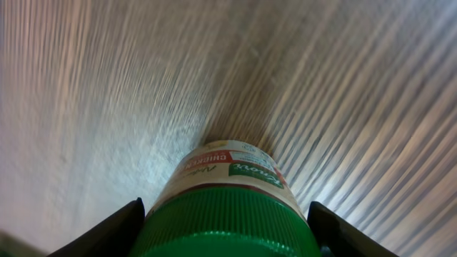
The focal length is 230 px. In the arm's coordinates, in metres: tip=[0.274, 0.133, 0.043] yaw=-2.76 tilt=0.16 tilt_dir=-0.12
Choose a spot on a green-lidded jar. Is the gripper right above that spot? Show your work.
Green-lidded jar: pixel (226, 213)
Going straight down, the gripper lands at: (238, 152)
Gap right in the image ≈ 0.003 m
Gap up in the image ≈ 0.018 m, after correcting for the viewing angle (in raw pixels, the point is below the landing spot)
Image right, in the arm's axes = (cos(yaw), sin(yaw)) = (cos(-2.76), sin(-2.76)) = (-0.928, -0.372)
Image up, in the arm's axes = (-sin(yaw), cos(yaw)) = (0.372, -0.928)
Move = gap right × image right + gap up × image up = 0.003 × (-0.928, -0.372) + 0.018 × (0.372, -0.928) = (0.004, -0.018) m
Goal = tip + move = (0.274, 0.133) + (0.004, -0.018) = (0.278, 0.115) m
Length of the move = √(0.004² + (-0.018)²) = 0.018 m
Lined up (within 0.02 m)? 0.018 < 0.02, so yes
